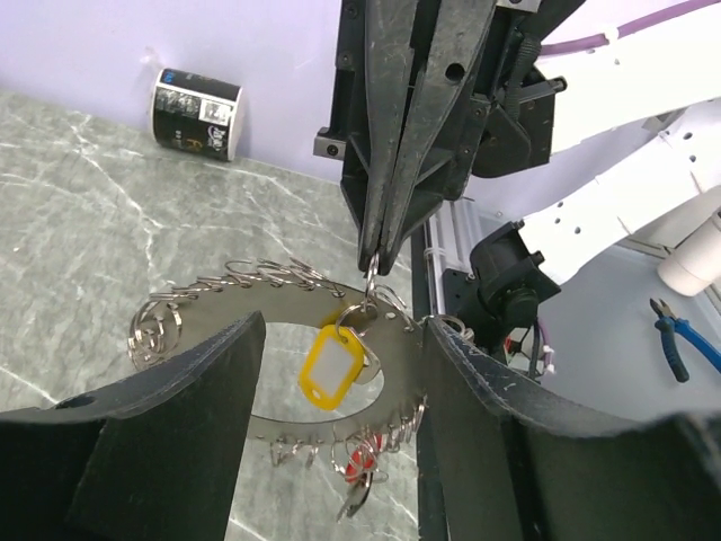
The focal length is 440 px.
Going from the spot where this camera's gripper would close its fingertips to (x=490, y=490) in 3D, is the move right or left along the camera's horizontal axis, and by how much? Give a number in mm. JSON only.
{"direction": "right", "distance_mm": 28}

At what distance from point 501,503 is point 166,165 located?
628 millimetres

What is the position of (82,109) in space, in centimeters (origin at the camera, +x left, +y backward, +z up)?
(39.8, -62.8, 23.5)

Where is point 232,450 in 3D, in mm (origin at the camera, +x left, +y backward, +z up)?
(34, -116, -47)

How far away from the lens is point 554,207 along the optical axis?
0.425m

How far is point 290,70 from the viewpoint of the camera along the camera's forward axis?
61.0 cm

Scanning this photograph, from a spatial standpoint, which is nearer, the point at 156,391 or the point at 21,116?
the point at 156,391

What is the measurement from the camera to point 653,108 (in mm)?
306

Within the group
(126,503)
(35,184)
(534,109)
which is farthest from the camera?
(35,184)

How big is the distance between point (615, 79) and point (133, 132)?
0.598 metres

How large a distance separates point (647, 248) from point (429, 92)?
2.669 feet

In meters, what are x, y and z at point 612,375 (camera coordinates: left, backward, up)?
(-0.329, -0.569, -0.133)

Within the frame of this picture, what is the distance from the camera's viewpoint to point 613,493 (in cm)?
4.4

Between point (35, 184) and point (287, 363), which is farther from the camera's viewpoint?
point (35, 184)

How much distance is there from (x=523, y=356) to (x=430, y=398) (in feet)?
1.474

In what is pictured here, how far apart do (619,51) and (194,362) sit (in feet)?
1.085

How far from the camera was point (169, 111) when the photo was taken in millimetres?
558

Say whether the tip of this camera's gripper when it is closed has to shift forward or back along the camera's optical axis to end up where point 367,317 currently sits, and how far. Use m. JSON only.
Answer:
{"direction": "forward", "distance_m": 0.020}

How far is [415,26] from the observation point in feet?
0.538

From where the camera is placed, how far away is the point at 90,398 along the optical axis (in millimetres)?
79

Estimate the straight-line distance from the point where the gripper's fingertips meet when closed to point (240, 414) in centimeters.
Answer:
4.3

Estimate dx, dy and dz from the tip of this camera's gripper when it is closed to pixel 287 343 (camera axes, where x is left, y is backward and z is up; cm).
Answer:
(6.9, -31.5, -5.6)

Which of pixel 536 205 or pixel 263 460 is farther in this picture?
pixel 536 205

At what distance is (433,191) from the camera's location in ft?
0.686

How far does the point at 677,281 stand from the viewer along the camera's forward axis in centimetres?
74.8

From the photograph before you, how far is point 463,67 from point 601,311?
0.604 m

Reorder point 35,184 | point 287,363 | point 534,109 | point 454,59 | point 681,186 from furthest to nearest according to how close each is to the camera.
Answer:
1. point 35,184
2. point 287,363
3. point 681,186
4. point 534,109
5. point 454,59
